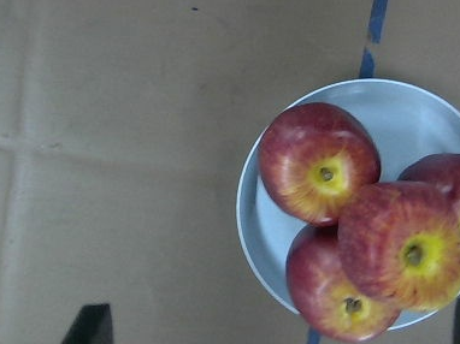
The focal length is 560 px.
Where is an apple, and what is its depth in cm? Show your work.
Pixel: (317, 154)
Opposite edges: (274, 202), (355, 118)
Span in the image = sqrt((355 - 274)^2 + (202 - 118)^2) = 117 px
True span ≈ 7.2 cm
Depth = focal length * true span / span in the image = 560 * 7.2 / 117 = 34.5 cm
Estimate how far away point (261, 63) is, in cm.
39.8
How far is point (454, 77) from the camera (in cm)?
39.9
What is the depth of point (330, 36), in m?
0.395
